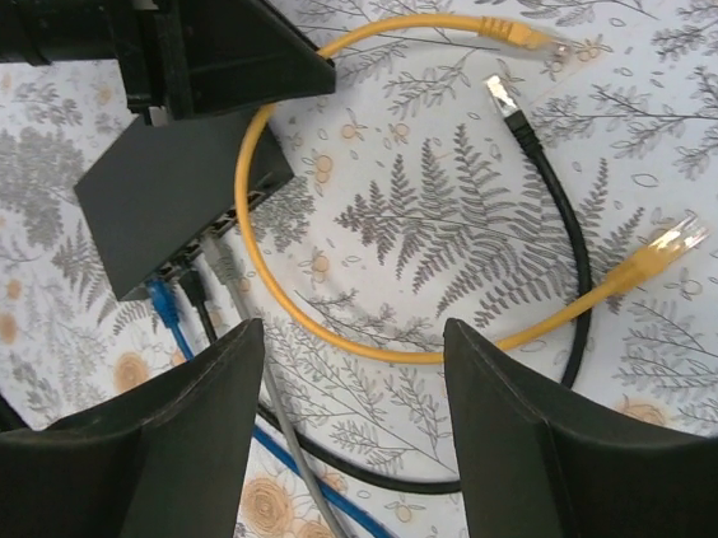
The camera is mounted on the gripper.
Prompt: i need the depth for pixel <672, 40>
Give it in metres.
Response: 0.217 metres

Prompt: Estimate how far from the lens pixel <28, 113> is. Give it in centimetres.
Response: 44.4 centimetres

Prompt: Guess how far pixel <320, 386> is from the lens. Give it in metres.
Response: 0.303 metres

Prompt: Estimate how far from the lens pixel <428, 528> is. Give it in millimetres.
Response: 272 millimetres

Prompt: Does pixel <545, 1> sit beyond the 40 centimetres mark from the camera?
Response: no

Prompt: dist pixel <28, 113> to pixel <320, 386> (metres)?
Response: 0.373 metres

